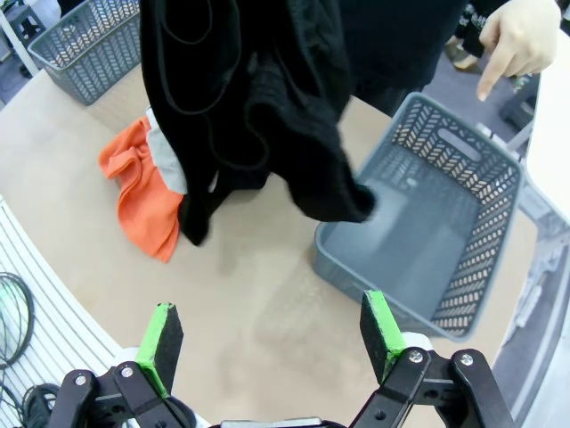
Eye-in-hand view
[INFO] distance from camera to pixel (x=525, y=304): 128 cm
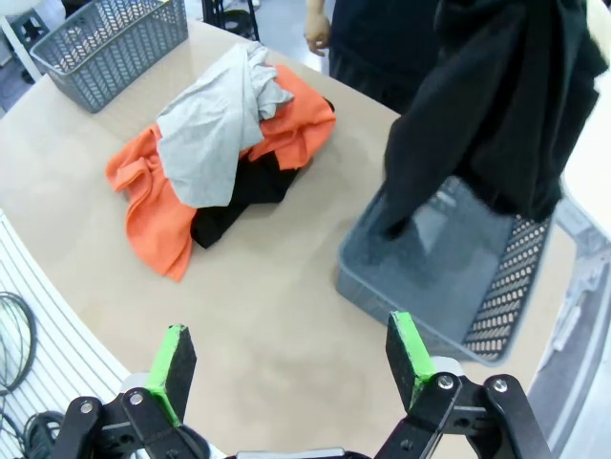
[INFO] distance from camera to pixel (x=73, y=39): 56 cm
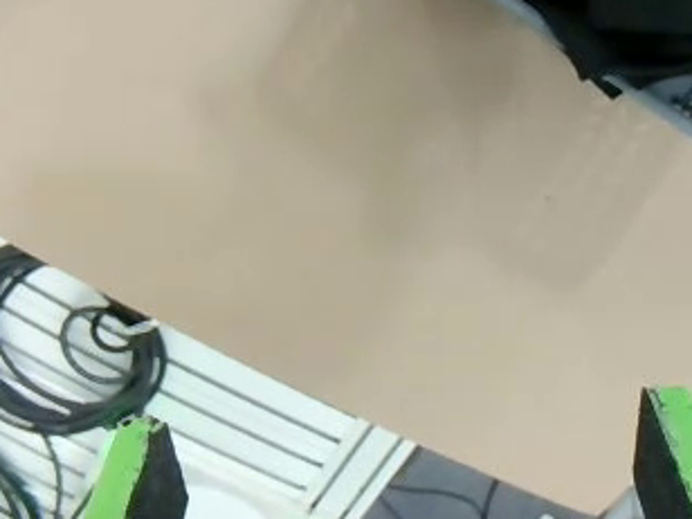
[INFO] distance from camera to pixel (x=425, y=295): 48 cm
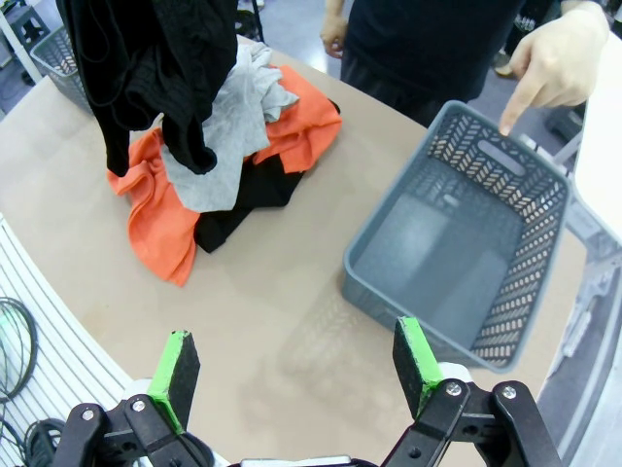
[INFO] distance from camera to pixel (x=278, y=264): 48 cm
